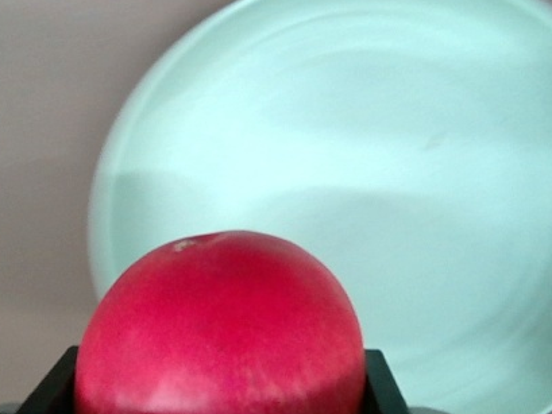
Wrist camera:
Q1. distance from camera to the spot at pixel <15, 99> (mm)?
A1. 226 mm

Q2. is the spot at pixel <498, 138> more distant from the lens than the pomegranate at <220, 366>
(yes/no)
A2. Yes

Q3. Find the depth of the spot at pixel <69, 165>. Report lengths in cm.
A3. 23.7 cm

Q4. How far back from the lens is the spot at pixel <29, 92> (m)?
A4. 0.225 m

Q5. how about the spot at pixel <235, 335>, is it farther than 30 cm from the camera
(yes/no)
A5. No

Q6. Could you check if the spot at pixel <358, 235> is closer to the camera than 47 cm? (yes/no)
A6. Yes

